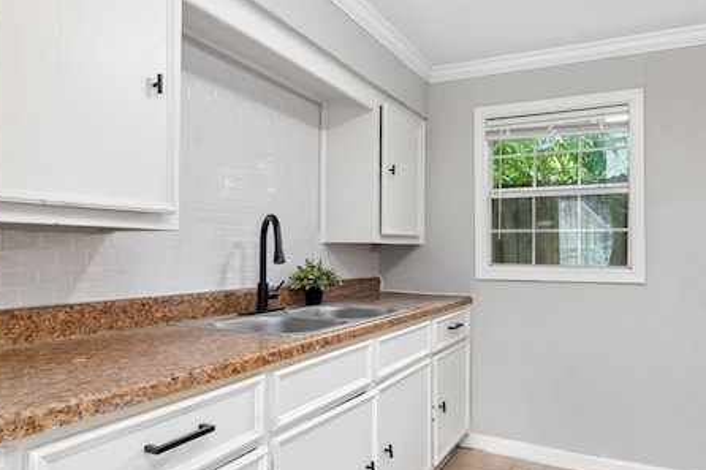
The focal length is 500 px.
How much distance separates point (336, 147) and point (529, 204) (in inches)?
46.7

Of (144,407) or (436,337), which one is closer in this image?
(144,407)

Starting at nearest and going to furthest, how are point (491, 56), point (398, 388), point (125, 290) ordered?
point (125, 290), point (398, 388), point (491, 56)

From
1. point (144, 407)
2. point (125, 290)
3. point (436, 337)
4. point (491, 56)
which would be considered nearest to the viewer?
point (144, 407)

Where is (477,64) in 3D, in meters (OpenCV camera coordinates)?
(0.76, -1.04, 3.00)

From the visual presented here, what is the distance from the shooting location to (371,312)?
2326mm

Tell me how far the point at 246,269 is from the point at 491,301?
150cm

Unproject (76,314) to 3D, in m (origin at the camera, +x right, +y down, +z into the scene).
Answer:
(-0.79, 0.23, 1.55)

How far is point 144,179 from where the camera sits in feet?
4.59

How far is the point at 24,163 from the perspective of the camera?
1.15 metres

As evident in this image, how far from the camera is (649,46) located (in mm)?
2527

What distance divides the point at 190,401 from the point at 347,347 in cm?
65

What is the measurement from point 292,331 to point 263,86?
1085 millimetres

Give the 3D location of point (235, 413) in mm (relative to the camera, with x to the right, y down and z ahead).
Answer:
(-282, 437, 1268)

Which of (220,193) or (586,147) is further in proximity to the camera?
(586,147)

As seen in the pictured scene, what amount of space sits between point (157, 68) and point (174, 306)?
0.82m

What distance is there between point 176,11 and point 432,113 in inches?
77.8

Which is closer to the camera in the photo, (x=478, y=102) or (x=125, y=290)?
(x=125, y=290)

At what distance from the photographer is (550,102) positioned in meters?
2.81

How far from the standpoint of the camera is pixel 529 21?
8.04ft

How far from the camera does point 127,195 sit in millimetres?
1357

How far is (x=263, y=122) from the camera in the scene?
7.57ft

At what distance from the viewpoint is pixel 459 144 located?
3.09m
